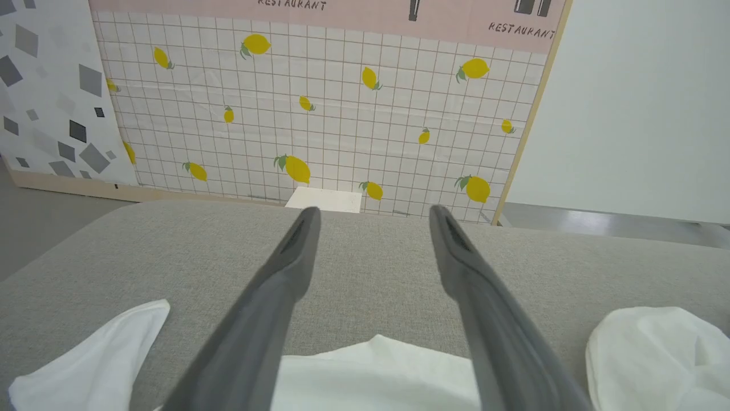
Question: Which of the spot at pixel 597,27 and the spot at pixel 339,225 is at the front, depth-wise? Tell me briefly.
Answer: I'd say the spot at pixel 339,225.

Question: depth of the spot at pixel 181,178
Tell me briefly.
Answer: Roughly 94.5 cm from the viewpoint.

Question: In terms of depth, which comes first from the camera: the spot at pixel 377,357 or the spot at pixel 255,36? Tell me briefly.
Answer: It looks like the spot at pixel 377,357 is nearer.

